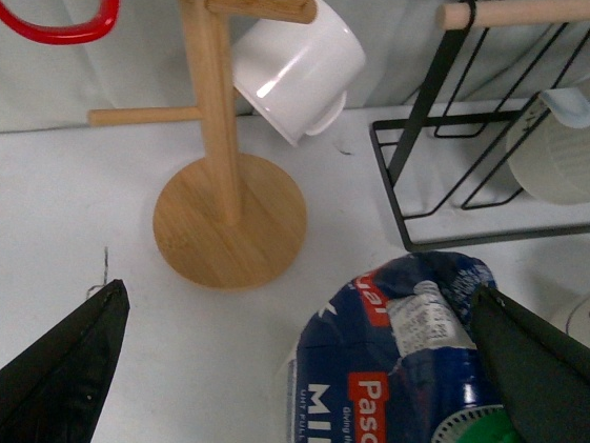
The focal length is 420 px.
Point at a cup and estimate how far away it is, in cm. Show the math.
Position in the image: (293, 69)
Edge pixels: (257, 109), (344, 22)
Size in pixels = √((344 - 257)² + (109 - 22)²) = 123 px
Real size ≈ 6.7 cm
Depth = focal length × real size / size in pixels = 420 × 6.7 / 123 = 22.9 cm
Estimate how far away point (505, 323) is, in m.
0.087
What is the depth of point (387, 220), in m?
0.357
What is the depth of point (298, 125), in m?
0.244
